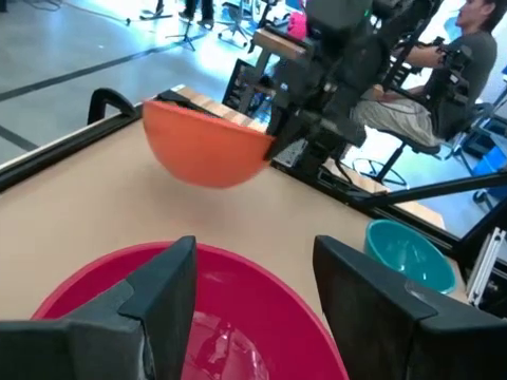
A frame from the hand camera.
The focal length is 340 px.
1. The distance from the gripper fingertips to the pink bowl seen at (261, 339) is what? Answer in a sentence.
Measured from the fingertips, the pink bowl seen at (261, 339) is 28.5 cm away.
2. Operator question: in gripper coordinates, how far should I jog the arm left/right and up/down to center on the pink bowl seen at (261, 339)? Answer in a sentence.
The alignment correction needed for the pink bowl seen at (261, 339) in the gripper's frame is 2.9 cm to the right and 21.2 cm down.
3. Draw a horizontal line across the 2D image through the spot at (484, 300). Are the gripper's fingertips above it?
Yes.
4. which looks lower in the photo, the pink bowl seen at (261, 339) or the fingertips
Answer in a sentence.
In the photo, the pink bowl seen at (261, 339) appears lower than the fingertips.
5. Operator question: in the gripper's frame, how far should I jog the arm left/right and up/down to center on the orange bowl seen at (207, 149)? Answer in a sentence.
To center the orange bowl seen at (207, 149) on the tool axis, the gripper moves 3.3 cm to the left and 4.5 cm down.
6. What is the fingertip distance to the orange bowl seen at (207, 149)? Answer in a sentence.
The orange bowl seen at (207, 149) lies roughly 35.1 cm from the fingertips.
